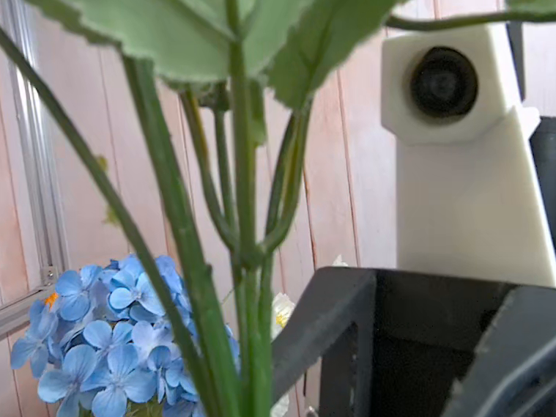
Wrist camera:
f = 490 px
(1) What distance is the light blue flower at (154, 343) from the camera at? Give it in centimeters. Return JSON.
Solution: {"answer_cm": 36.7}
